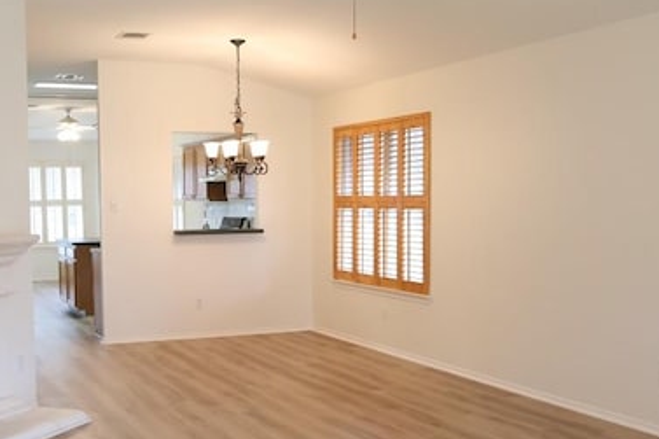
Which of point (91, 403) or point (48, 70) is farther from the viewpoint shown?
point (48, 70)

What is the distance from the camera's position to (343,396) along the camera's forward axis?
18.7ft

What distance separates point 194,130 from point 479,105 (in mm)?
3112

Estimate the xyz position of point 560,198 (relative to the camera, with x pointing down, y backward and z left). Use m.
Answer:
(-0.14, -5.56, -1.60)

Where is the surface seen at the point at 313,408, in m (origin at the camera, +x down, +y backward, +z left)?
(1.32, -5.35, 0.11)

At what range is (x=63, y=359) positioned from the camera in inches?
270

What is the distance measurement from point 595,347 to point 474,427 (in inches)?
40.5

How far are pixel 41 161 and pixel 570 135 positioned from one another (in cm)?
1074

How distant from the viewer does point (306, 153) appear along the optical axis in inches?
340

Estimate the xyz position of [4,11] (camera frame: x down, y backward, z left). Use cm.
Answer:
(-133, -488, 208)

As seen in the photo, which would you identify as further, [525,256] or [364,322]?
[364,322]

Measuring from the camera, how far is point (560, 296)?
554cm

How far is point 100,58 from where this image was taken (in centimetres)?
741

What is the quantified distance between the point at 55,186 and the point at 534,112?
1032 centimetres

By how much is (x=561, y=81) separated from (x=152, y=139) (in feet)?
13.4

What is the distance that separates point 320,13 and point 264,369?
9.68 feet

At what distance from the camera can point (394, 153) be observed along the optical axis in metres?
7.30

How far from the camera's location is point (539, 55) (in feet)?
18.8

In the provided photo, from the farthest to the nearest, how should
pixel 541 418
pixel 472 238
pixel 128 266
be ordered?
pixel 128 266, pixel 472 238, pixel 541 418

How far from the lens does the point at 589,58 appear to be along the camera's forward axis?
5320mm

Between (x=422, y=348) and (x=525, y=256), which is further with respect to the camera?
(x=422, y=348)

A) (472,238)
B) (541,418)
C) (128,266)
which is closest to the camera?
(541,418)

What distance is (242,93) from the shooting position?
8.24m
